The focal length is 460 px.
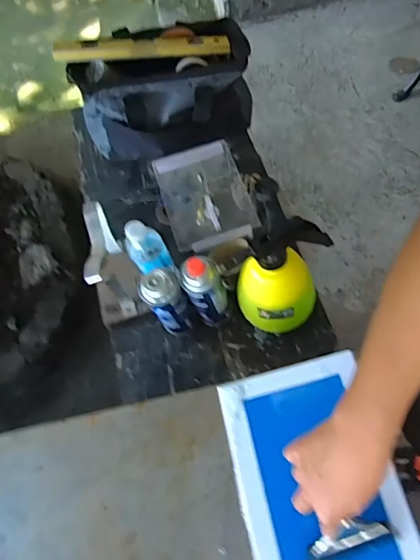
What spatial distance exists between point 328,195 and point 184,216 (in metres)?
0.89

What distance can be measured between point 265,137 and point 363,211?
49.5cm

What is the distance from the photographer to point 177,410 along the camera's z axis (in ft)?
2.22

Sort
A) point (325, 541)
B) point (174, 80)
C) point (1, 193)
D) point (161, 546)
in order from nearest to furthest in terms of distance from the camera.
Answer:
point (325, 541) → point (161, 546) → point (174, 80) → point (1, 193)

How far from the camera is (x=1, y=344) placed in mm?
1623

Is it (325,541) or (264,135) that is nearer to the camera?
(325,541)

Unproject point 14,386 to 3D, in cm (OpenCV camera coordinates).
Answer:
(-55.1, 30.8, 145.2)

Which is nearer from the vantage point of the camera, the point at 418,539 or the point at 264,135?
the point at 418,539

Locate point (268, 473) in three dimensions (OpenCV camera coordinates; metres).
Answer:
(0.085, 0.254, 0.610)

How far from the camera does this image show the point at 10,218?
171.7 cm

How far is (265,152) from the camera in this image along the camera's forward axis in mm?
1738

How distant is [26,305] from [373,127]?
4.641 feet

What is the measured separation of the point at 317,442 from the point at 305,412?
192 millimetres

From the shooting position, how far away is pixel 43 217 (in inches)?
66.41

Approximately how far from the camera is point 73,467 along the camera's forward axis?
67.2 cm

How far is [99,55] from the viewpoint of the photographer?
103.3 cm

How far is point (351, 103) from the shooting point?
1.80 meters

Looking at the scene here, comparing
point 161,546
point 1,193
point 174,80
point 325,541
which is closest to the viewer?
point 325,541

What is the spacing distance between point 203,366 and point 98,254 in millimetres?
280

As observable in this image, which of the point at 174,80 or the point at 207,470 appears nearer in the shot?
the point at 207,470

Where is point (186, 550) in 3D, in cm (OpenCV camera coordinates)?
(-2.1, 33.9, 59.8)

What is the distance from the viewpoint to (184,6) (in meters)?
2.47

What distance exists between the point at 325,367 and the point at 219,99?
0.67 m
